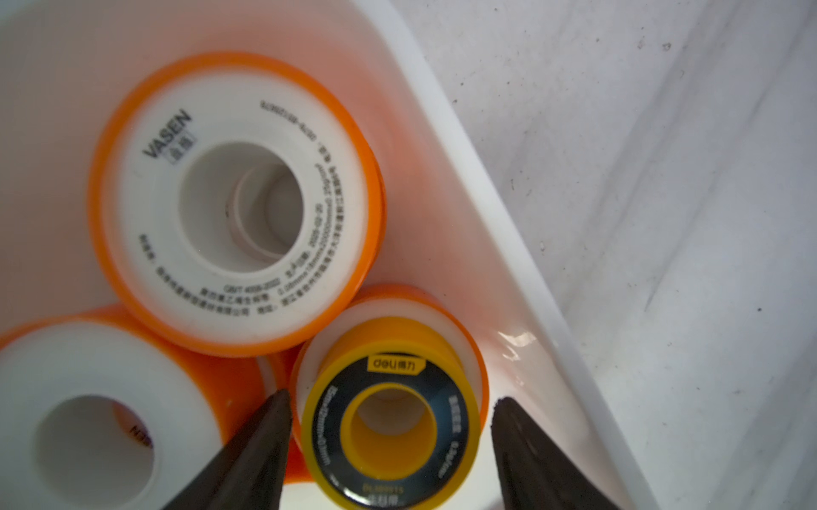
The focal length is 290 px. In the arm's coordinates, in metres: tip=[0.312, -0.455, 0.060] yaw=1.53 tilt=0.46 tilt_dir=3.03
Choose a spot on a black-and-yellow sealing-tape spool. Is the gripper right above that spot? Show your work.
Black-and-yellow sealing-tape spool: pixel (452, 434)
Where the gripper would land: (402, 405)
Error right in the image: about 0.015 m
Error up in the image: about -0.003 m
Image right, in the arm's axes = (cos(yaw), sin(yaw)) = (cos(1.53), sin(1.53)) = (0.041, 0.999)
Image up, in the arm's axes = (-sin(yaw), cos(yaw)) = (-0.999, 0.041)
Move = error right * image right + error up * image up = 0.015 * (0.041, 0.999) + (-0.003) * (-0.999, 0.041) = (0.004, 0.015) m
Target = tip + move = (0.312, -0.455) + (0.004, 0.015) = (0.316, -0.440) m
Length of the move = sqrt(0.004^2 + 0.015^2) = 0.016 m
Lined up (within 0.02 m)? 0.016 < 0.02, so yes
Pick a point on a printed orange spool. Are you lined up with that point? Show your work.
Printed orange spool: pixel (247, 120)
Where the gripper would land: (402, 405)
Error right in the image: about -0.039 m
Error up in the image: about 0.081 m
Image right, in the arm's axes = (cos(yaw), sin(yaw)) = (cos(1.53), sin(1.53)) = (0.041, 0.999)
Image up, in the arm's axes = (-sin(yaw), cos(yaw)) = (-0.999, 0.041)
Move = error right * image right + error up * image up = -0.039 * (0.041, 0.999) + 0.081 * (-0.999, 0.041) = (-0.083, -0.036) m
Target = tip + move = (0.312, -0.455) + (-0.083, -0.036) = (0.229, -0.491) m
Length of the move = sqrt((-0.083)^2 + (-0.036)^2) = 0.090 m
Lined up (within 0.02 m)? 0.090 >= 0.02, so no
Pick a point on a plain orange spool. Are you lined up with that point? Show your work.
Plain orange spool: pixel (88, 366)
Where the gripper would land: (402, 405)
Error right in the image: about -0.081 m
Error up in the image: about 0.024 m
Image right, in the arm's axes = (cos(yaw), sin(yaw)) = (cos(1.53), sin(1.53)) = (0.041, 0.999)
Image up, in the arm's axes = (-sin(yaw), cos(yaw)) = (-0.999, 0.041)
Move = error right * image right + error up * image up = -0.081 * (0.041, 0.999) + 0.024 * (-0.999, 0.041) = (-0.027, -0.080) m
Target = tip + move = (0.312, -0.455) + (-0.027, -0.080) = (0.285, -0.535) m
Length of the move = sqrt((-0.027)^2 + (-0.080)^2) = 0.084 m
Lined up (within 0.02 m)? 0.084 >= 0.02, so no
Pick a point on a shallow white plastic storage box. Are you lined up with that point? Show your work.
Shallow white plastic storage box: pixel (490, 211)
Where the gripper would land: (402, 405)
Error right in the image: about 0.018 m
Error up in the image: about 0.059 m
Image right, in the arm's axes = (cos(yaw), sin(yaw)) = (cos(1.53), sin(1.53)) = (0.041, 0.999)
Image up, in the arm's axes = (-sin(yaw), cos(yaw)) = (-0.999, 0.041)
Move = error right * image right + error up * image up = 0.018 * (0.041, 0.999) + 0.059 * (-0.999, 0.041) = (-0.058, 0.020) m
Target = tip + move = (0.312, -0.455) + (-0.058, 0.020) = (0.254, -0.435) m
Length of the move = sqrt((-0.058)^2 + 0.020^2) = 0.061 m
Lined up (within 0.02 m)? 0.061 >= 0.02, so no
